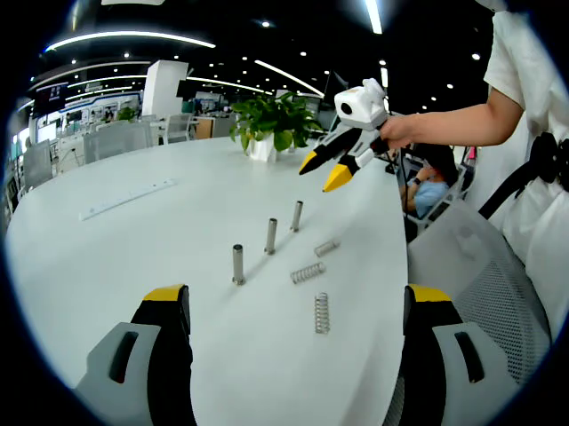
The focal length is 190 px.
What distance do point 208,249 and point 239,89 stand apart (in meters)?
6.94

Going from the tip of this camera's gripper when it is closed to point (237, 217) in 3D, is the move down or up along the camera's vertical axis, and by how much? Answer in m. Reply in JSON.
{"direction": "up", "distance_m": 0.040}

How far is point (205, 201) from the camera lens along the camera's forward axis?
0.38 metres

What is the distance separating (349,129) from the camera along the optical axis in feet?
0.98

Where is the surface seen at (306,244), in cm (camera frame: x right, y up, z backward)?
(2.4, -6.2, -31.9)

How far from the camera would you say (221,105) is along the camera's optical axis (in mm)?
5529

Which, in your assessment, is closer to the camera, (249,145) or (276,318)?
(276,318)

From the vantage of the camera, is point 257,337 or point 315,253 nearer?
point 257,337

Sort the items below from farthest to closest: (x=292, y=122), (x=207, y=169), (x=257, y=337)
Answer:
(x=292, y=122) > (x=207, y=169) > (x=257, y=337)

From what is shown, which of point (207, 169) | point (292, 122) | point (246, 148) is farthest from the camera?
point (246, 148)

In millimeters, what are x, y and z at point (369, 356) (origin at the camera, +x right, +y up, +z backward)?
(85, -164, -147)

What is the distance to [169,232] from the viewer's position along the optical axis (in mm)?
270

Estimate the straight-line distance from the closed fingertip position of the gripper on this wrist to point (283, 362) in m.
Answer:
0.10

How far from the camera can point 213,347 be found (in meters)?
0.14

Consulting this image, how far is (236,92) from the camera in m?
5.57

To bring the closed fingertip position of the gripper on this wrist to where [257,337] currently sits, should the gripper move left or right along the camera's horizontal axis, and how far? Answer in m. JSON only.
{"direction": "left", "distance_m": 0.039}

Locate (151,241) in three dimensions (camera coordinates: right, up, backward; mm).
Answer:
(-227, -54, -239)

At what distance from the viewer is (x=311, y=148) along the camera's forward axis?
1.29 m

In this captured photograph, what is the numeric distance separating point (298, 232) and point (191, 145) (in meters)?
0.85

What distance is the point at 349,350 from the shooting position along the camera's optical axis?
156 millimetres

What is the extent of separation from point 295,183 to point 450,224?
0.45 m

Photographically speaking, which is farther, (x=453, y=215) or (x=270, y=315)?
(x=453, y=215)

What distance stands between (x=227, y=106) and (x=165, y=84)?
7.708 feet

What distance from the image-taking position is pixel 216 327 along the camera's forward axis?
15.8 cm

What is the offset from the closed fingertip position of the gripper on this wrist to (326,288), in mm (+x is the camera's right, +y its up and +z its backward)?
(44, -51, -122)

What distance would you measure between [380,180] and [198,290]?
899mm

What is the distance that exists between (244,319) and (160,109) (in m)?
6.03
